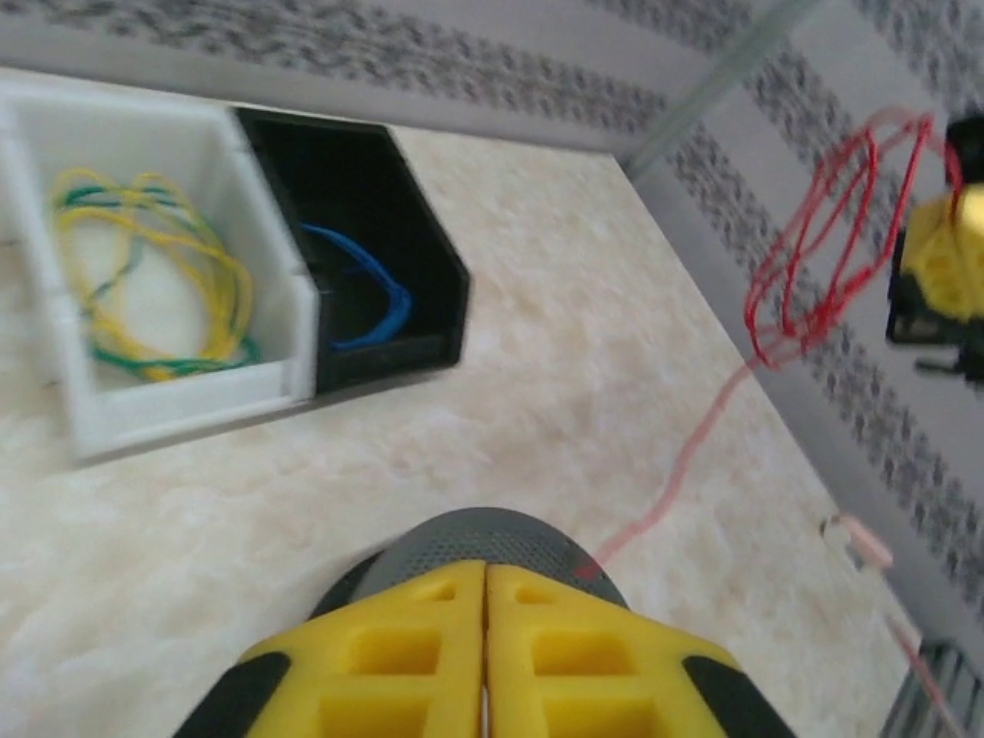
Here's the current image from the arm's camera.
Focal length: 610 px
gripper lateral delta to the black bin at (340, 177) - left 11.2 centimeters
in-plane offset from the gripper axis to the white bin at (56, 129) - left 22.5 centimeters, then up 5.0 centimeters
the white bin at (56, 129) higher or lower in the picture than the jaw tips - higher
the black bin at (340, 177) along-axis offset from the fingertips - 40.9 centimeters
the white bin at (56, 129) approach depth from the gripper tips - 26.5 centimeters
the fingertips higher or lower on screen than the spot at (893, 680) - higher
